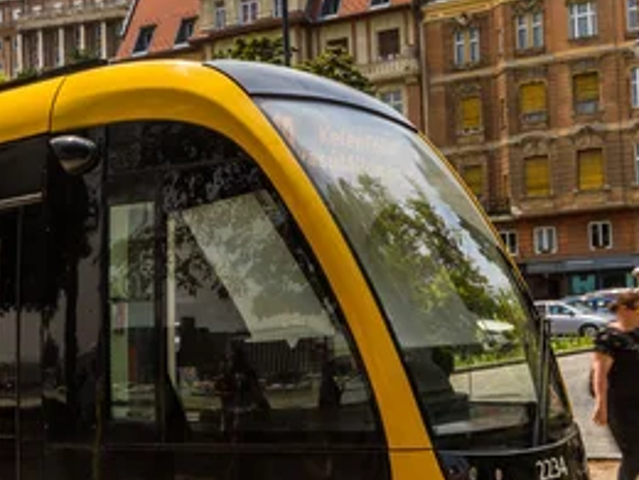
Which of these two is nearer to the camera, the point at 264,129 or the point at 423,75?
the point at 264,129

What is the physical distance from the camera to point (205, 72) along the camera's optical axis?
18.4ft

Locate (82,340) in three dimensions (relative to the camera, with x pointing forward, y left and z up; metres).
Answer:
(5.56, 1.18, -0.50)

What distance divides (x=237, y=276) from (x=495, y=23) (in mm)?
51224

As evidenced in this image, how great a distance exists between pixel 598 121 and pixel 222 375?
48761 mm

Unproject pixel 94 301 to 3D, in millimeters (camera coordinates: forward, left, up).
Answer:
(5560, 1114, -305)

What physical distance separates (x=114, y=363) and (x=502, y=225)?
4890cm

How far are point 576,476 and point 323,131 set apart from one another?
2048mm

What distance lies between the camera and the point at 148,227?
18.1 ft

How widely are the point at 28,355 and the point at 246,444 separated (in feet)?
4.53

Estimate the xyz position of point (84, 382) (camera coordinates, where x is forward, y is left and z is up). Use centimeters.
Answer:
(553, 116, -70)

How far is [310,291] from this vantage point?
5.05 meters

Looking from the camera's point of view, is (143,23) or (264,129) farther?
(143,23)

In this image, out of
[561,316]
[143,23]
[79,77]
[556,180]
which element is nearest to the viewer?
[79,77]

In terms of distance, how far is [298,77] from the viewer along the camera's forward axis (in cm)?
593

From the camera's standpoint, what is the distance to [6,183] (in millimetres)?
6127

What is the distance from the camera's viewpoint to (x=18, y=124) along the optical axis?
6.20 m

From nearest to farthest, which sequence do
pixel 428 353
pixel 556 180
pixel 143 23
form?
pixel 428 353, pixel 556 180, pixel 143 23

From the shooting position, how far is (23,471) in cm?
568

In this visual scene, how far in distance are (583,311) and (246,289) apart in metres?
34.5

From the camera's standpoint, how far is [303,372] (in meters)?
5.05

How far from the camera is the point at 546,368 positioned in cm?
562
